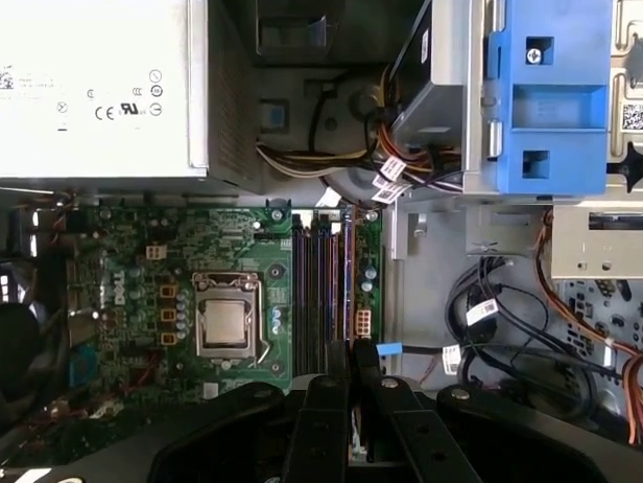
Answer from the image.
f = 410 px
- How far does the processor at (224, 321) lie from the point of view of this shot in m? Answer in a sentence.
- Its depth is about 0.314 m.
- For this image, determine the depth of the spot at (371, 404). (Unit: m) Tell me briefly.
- 0.114 m, roughly.
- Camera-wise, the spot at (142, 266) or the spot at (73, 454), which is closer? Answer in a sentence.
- The spot at (73, 454) is nearer the lens.
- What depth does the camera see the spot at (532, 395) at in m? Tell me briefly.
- Somewhere near 0.305 m.
